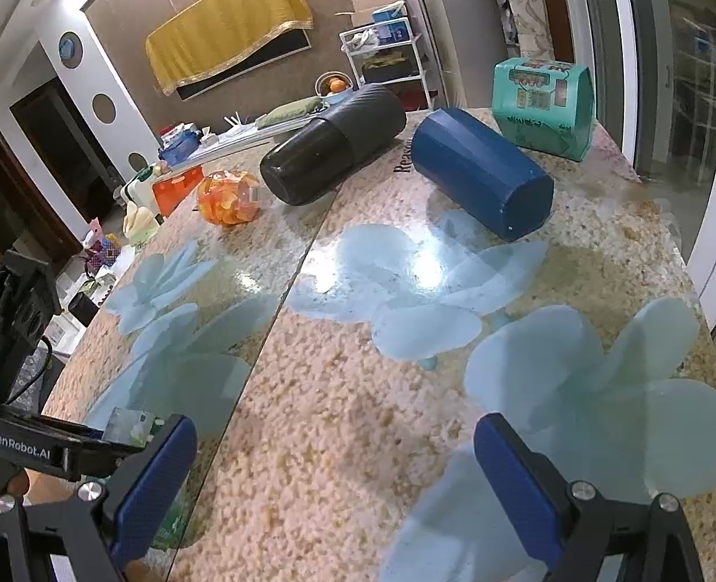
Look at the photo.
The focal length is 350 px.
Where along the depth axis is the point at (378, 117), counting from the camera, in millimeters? 368 millimeters from the camera.
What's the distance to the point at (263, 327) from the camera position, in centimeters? 26.5 centimeters, roughly.
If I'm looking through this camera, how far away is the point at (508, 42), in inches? That's 47.9 inches.
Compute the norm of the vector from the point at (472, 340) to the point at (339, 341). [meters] They're about 0.087 meters apart.
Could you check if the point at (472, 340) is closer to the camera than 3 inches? No.
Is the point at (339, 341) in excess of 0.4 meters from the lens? No.
